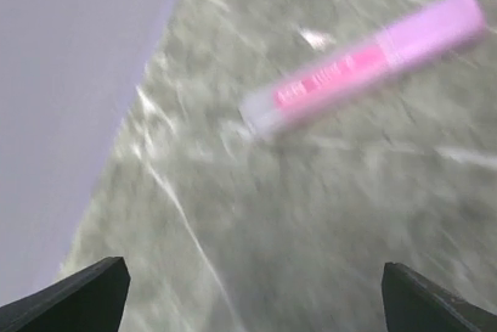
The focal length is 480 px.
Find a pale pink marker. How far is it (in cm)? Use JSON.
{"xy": [450, 23], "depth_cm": 20.9}
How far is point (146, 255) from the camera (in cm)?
24.7
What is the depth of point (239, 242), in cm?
23.5
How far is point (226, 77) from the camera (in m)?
0.254
